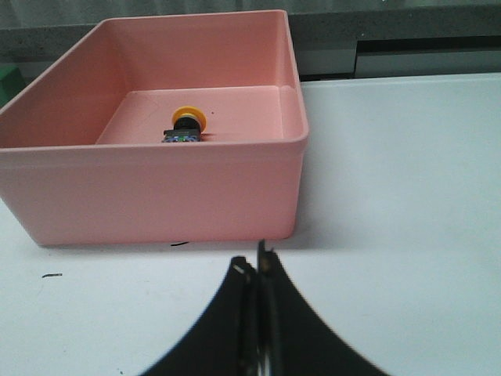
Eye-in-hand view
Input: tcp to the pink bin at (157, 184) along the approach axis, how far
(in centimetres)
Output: 15.6 centimetres.
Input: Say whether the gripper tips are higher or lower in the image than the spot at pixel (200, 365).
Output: Higher.
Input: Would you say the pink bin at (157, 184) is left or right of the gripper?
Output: Left.
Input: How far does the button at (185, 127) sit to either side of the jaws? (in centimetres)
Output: Left 7.1 centimetres.
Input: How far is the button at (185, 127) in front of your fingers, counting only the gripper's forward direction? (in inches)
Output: 12.0 inches.
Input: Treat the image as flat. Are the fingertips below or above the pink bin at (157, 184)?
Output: Below.
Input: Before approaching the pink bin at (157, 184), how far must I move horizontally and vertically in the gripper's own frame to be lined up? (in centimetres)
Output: Left 6.8 centimetres, then down 2.9 centimetres.
